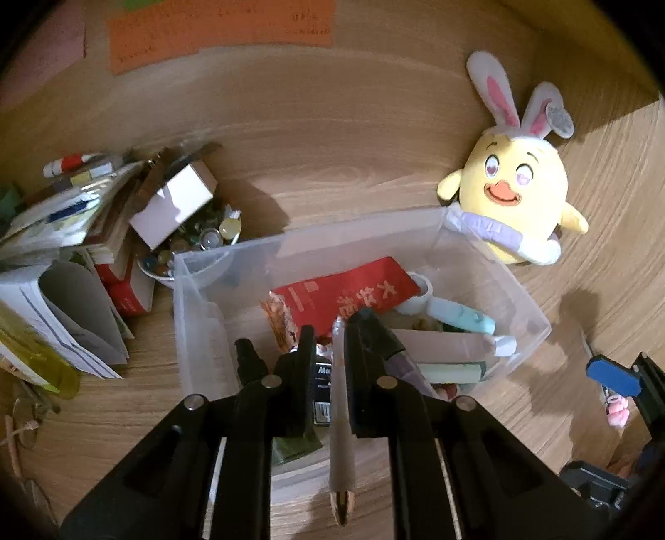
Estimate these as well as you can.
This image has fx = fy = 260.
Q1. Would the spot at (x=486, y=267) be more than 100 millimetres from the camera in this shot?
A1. Yes

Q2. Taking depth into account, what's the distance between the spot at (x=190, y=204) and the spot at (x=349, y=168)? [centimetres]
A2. 18.3 centimetres

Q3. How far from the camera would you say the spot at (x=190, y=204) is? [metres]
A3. 0.172 metres

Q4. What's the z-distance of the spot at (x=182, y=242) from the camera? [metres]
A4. 0.188 metres

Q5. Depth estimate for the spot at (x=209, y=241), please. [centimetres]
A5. 19.9 centimetres

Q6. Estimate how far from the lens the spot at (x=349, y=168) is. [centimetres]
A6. 28.2 centimetres

